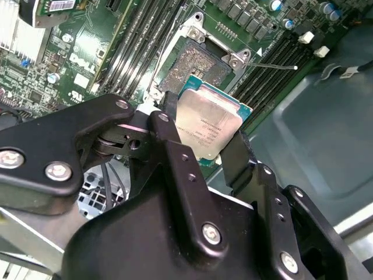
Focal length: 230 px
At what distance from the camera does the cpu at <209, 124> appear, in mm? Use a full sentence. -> Judging by eye, the cpu at <209, 124> is 145 mm from the camera.
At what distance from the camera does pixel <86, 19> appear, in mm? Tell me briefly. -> Judging by eye, pixel <86, 19> is 208 mm from the camera.
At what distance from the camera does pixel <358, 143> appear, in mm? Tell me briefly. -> Judging by eye, pixel <358, 143> is 149 mm from the camera.
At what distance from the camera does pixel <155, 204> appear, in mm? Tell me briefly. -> Judging by eye, pixel <155, 204> is 71 mm from the camera.
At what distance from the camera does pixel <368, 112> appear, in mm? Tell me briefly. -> Judging by eye, pixel <368, 112> is 154 mm from the camera.
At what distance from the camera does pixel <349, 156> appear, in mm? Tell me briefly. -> Judging by eye, pixel <349, 156> is 151 mm from the camera.
